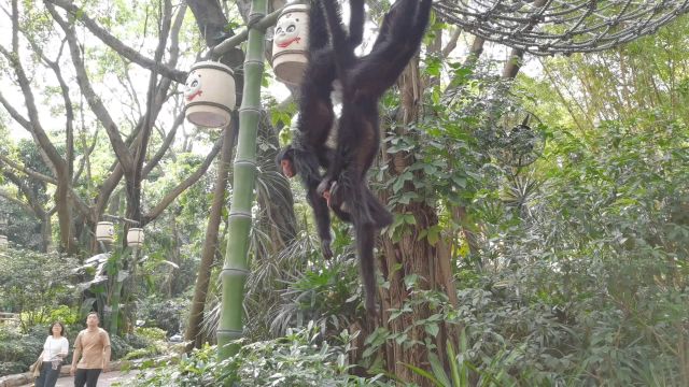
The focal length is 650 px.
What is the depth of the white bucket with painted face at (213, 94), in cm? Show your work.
Endpoints: (209, 60), (209, 128)
True size ≈ 37.8 cm
Apparent size = 128 − 60 = 68 px
Distance from the camera = focal length × true size / apparent size = 650 × 37.8 / 68 = 361.3 cm
